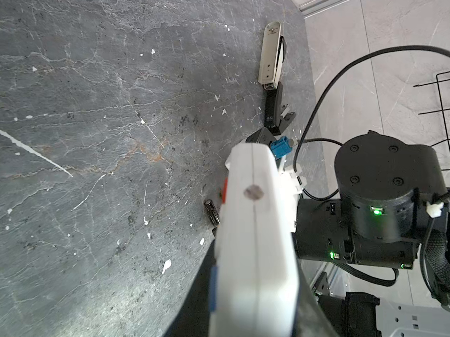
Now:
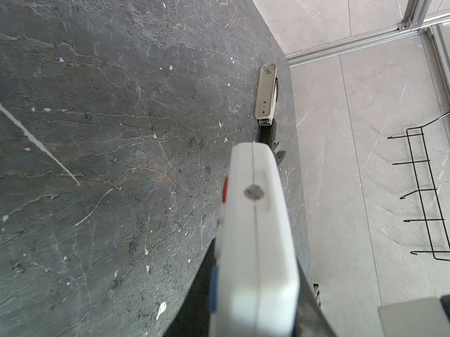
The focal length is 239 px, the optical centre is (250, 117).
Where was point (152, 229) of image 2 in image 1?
[149, 203]
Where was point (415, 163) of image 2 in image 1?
[445, 110]
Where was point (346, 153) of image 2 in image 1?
[367, 106]
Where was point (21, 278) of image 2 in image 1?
[33, 253]
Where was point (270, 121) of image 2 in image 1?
[275, 85]
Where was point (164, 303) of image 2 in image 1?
[168, 260]
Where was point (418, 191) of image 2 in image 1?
[447, 140]
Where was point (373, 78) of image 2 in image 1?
[399, 19]
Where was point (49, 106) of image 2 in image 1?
[30, 113]
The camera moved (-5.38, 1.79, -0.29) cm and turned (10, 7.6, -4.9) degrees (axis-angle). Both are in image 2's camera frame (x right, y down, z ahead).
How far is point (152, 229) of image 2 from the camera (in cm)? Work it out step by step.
Same point in image 1: (149, 203)
Lens distortion: small, but non-square pixels can throw off triangulation
Estimated depth ≈ 21.2 cm
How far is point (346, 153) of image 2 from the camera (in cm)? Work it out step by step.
Same point in image 1: (367, 106)
Lens distortion: small
Corrected for the turn = (367, 106) rotated by (-10, -7.6, 4.9) degrees = (330, 156)
Parallax in x = 330 − 346 = -16 px
Pixels from centre = 330 − 250 = 80 px
Depth = (focal length × move right − pixels from centre × move ahead) ÷ parallax = (239 × (-5.38) − 80 × (-0.29)) ÷ (-16) = (-1285.82 − (-23.2)) ÷ (-16) = -1262.62 ÷ (-16) = 78.9 cm
